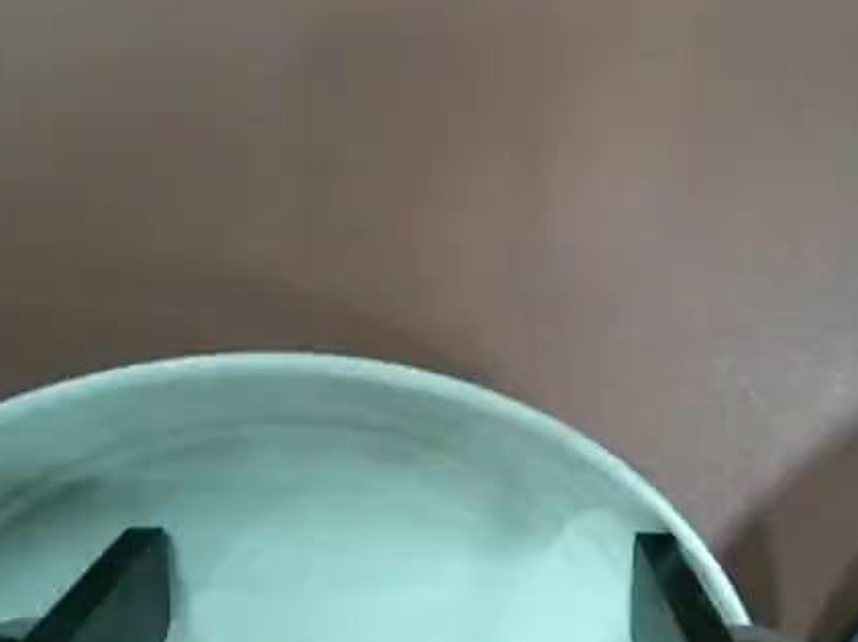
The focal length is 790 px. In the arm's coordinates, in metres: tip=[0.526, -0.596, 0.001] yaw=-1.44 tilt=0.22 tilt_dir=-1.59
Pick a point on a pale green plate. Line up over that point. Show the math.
Pale green plate: pixel (302, 520)
Going straight down, the gripper lands at: (406, 542)
Gap right in the picture ≈ -0.020 m
Gap up in the picture ≈ 0.010 m
Picture right, in the arm's axes = (cos(yaw), sin(yaw)) = (cos(-1.44), sin(-1.44)) = (0.130, -0.991)
Picture up, in the arm's axes = (-sin(yaw), cos(yaw)) = (0.991, 0.130)
Move = gap right * picture right + gap up * picture up = -0.020 * (0.130, -0.991) + 0.010 * (0.991, 0.130) = (0.007, 0.021) m
New position = tip + move = (0.526, -0.596) + (0.007, 0.021) = (0.533, -0.575) m
Distance to move = sqrt(0.007^2 + 0.021^2) = 0.022 m
Lined up already (within 0.02 m)? 0.022 >= 0.02, so no
